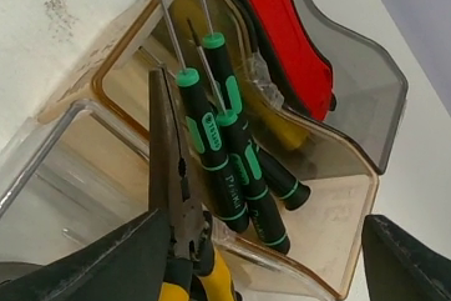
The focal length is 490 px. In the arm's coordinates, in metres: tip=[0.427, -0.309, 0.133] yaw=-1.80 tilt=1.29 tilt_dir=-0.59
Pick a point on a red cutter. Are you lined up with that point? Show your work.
Red cutter: at (289, 24)
Going straight down, the gripper lands at: (89, 241)
Error right in the image ≈ 0.066 m
Error up in the image ≈ 0.113 m
Image right, in the arm's axes = (cos(yaw), sin(yaw)) = (cos(-1.80), sin(-1.80)) = (-0.227, -0.974)
Image up, in the arm's axes = (-sin(yaw), cos(yaw)) = (0.974, -0.227)
Move = error right · image right + error up · image up = 0.066 · (-0.227, -0.974) + 0.113 · (0.974, -0.227) = (0.095, -0.090) m
Goal = tip + move = (0.427, -0.309) + (0.095, -0.090) = (0.522, -0.399) m
Length of the move = √(0.095² + (-0.090)²) = 0.131 m
Lined up (within 0.02 m)? 0.131 ≥ 0.02, so no
